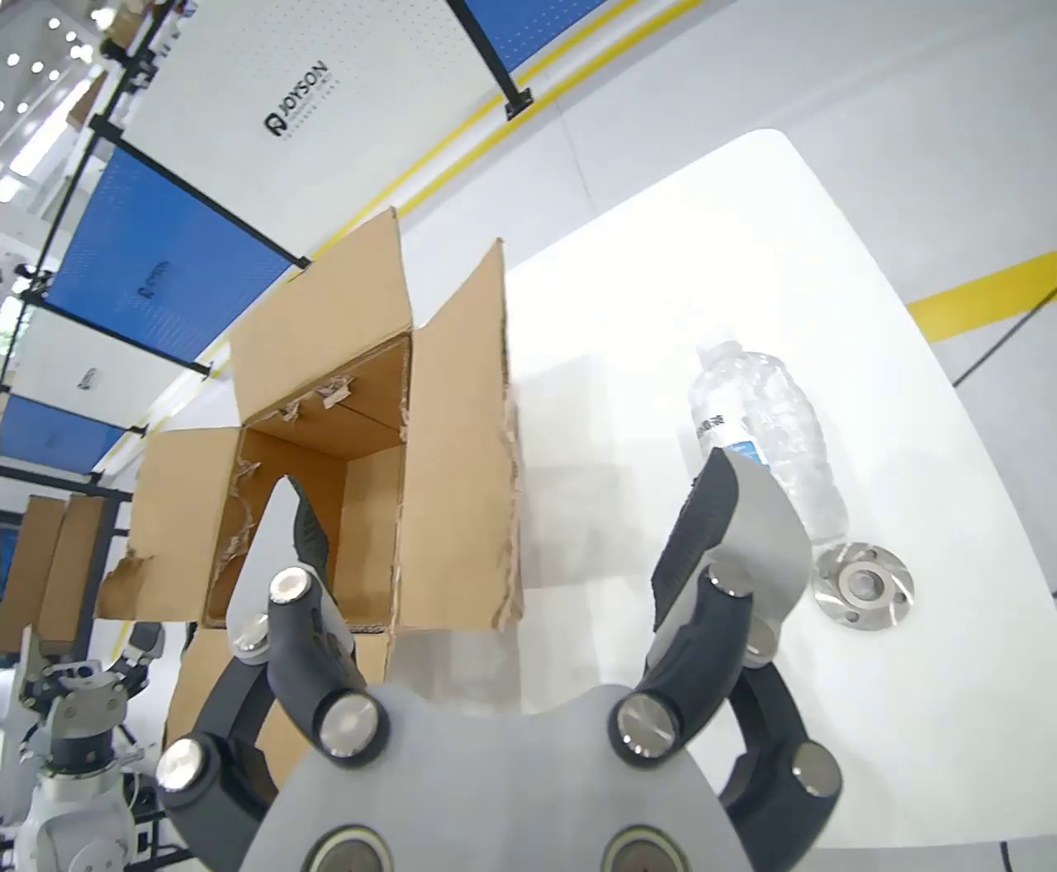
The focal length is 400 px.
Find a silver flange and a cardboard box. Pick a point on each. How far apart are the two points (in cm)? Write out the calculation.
Silver flange: at (860, 582), depth ≈ 24.5 cm
Cardboard box: at (391, 422), depth ≈ 51.3 cm
Difference across the image ≈ 39.4 cm
Depth difference = 51.3 - 24.5 = 26.8 cm
Total distance = √(difference across the image² + depth difference²) = √(39.4² + 26.8²) = 47.7 cm
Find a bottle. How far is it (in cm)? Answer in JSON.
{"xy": [746, 404], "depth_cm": 28.0}
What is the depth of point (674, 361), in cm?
37.0
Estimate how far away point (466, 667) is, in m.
0.401
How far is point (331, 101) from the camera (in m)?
1.657
